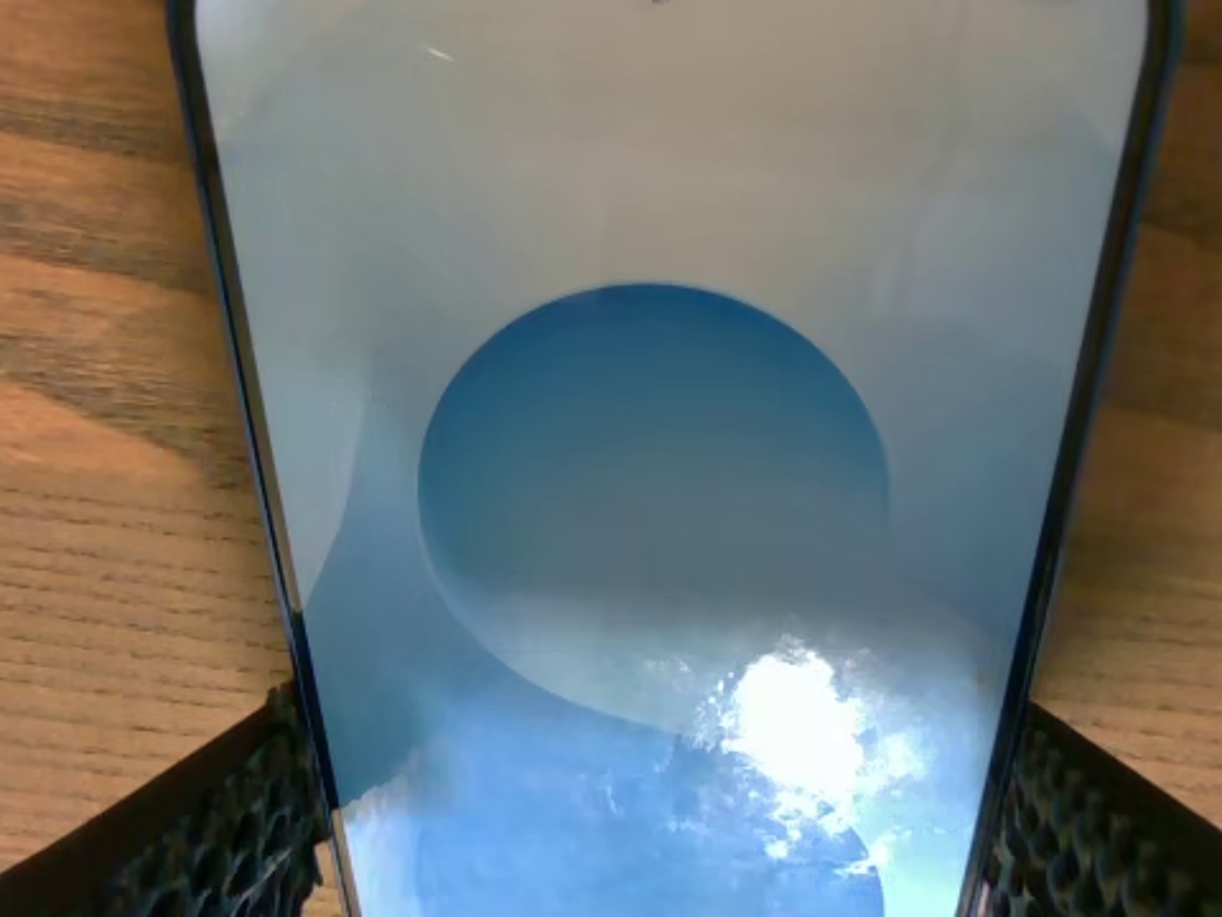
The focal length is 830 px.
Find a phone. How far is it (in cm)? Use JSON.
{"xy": [670, 255], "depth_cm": 6.9}
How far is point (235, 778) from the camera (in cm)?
7.5
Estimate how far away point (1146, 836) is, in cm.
6.4
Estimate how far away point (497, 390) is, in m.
0.07
